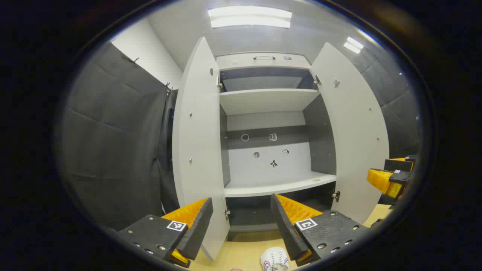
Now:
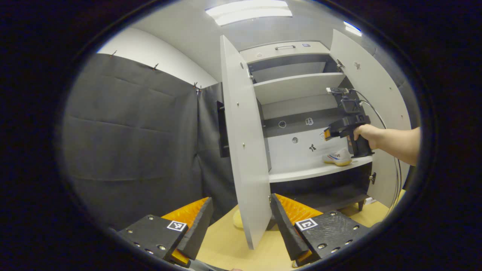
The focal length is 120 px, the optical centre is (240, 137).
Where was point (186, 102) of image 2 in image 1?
[154, 102]
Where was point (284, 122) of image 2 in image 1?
[248, 135]
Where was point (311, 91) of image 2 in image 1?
[280, 106]
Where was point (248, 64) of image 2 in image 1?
[221, 71]
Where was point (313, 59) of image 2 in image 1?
[290, 73]
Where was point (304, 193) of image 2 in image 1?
[263, 209]
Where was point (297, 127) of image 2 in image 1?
[260, 142]
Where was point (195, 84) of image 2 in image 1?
[167, 84]
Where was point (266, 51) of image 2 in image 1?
[243, 60]
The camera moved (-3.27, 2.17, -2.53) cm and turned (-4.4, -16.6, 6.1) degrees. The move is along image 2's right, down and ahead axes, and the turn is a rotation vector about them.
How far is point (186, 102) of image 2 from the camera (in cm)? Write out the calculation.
Match in image 1: (154, 102)
Lens distortion: too large to triangulate
Depth by eye ≈ 115.4 cm
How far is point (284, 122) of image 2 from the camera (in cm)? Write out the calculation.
Match in image 1: (248, 135)
Lens distortion: small
With the camera's turn undone = (248, 135) rotated by (4.4, 16.6, -6.1) degrees = (284, 122)
Parallax in x = 284 - 284 = 0 px, too small to triangulate
Depth by eye ≈ 68.4 cm
